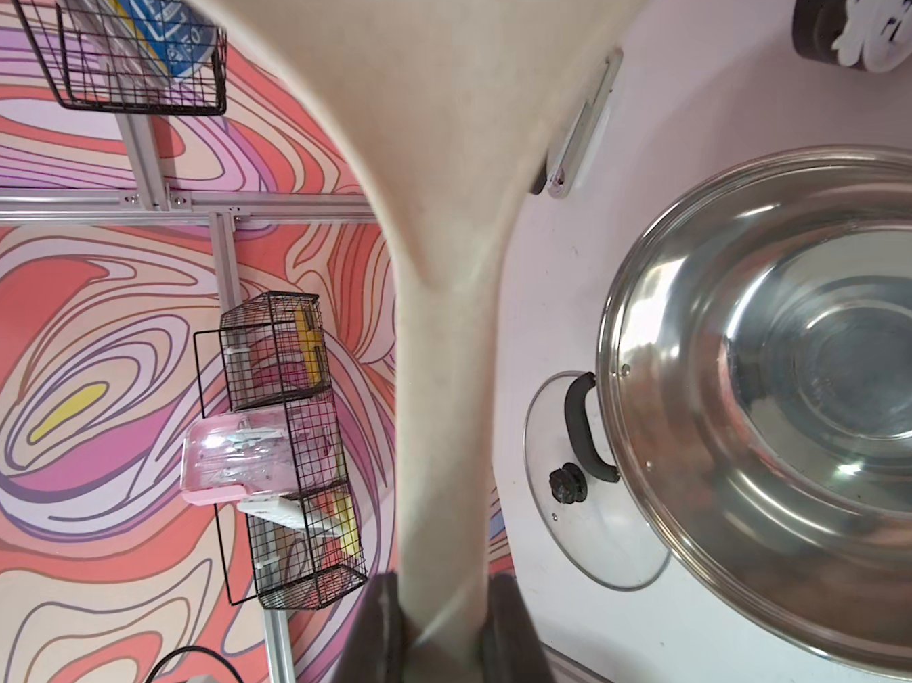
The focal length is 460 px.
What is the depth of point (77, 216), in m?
0.635
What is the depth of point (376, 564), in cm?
71.0
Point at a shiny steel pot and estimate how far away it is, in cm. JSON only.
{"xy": [859, 369], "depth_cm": 32.1}
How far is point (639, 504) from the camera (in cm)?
35.6
